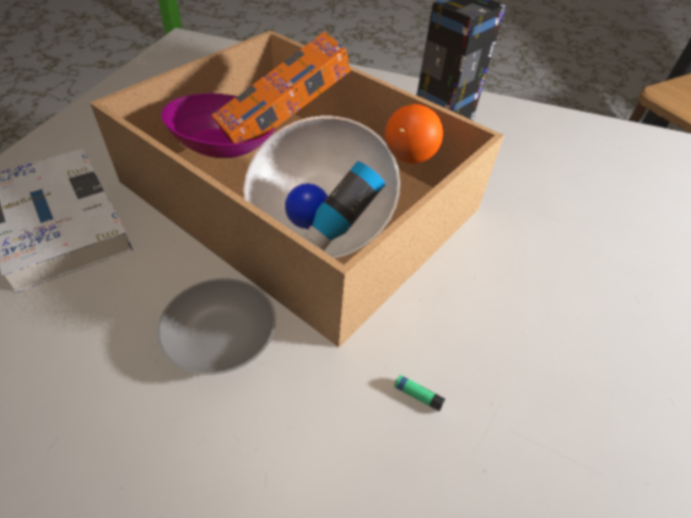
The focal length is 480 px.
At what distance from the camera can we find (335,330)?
1.615ft

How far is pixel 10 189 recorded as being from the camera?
23.71 inches

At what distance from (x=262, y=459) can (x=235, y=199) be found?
24.6 centimetres

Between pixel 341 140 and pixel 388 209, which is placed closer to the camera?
pixel 388 209

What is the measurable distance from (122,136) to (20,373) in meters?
0.283

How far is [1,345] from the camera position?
490mm

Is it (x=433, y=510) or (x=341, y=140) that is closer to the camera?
(x=433, y=510)

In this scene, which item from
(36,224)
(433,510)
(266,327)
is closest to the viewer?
(433,510)

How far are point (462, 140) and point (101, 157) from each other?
1.679 ft

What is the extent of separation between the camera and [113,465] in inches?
16.41

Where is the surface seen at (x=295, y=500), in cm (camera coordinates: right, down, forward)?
(-4.3, 20.5, 40.6)

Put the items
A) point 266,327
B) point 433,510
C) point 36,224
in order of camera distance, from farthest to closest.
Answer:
point 36,224, point 266,327, point 433,510

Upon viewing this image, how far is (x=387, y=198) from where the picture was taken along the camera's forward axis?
597 millimetres

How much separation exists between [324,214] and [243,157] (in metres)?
0.238

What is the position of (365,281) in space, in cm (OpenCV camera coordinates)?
(1.9, 2.2, 46.9)

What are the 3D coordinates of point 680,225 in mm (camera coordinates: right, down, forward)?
(468, -47, 673)

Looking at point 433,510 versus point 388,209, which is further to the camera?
point 388,209

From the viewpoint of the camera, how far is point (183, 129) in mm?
624

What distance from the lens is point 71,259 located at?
549 mm

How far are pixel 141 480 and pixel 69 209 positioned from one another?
344 mm

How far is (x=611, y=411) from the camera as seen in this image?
18.77 inches

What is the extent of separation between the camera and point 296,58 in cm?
60.1

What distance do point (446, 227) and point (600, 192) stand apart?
0.288m
